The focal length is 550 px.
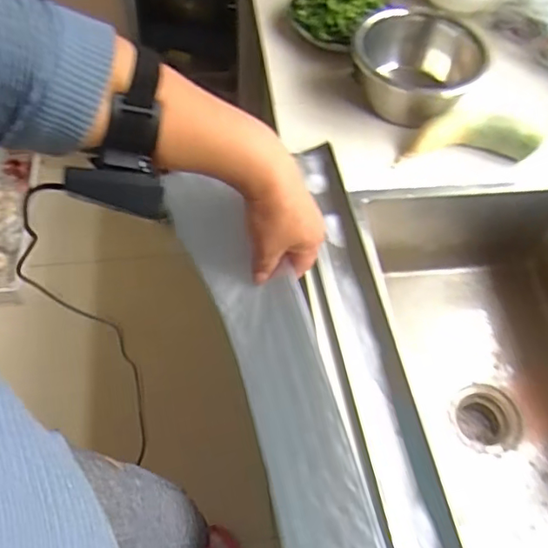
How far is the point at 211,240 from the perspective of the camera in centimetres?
55.9

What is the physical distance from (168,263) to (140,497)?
1089mm

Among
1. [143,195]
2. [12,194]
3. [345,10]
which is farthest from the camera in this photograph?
[12,194]

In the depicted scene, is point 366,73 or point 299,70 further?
point 299,70

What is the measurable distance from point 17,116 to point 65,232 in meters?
1.377

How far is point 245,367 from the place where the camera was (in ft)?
1.780

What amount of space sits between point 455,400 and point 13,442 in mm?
802

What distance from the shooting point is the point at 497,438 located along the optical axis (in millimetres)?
870

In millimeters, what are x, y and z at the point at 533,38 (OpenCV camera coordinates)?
(492, -446, 1043)

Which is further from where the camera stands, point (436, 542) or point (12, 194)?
point (12, 194)

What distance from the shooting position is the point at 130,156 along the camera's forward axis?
39.3 cm

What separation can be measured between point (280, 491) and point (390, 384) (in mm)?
228

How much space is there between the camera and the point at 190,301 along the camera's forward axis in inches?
64.63

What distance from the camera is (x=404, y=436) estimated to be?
0.627 metres

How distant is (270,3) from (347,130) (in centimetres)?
38.3

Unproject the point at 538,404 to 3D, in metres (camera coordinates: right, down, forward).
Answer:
(0.437, 0.216, 0.908)

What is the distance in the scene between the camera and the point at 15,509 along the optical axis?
0.626 feet

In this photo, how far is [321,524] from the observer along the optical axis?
450mm

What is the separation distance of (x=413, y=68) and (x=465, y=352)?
503mm

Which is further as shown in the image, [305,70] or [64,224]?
[64,224]

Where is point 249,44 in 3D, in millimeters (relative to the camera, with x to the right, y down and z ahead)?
(-58, -540, 1303)

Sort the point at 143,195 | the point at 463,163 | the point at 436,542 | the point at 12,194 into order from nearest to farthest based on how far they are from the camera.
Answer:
the point at 143,195 < the point at 436,542 < the point at 463,163 < the point at 12,194

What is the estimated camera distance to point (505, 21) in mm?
1066
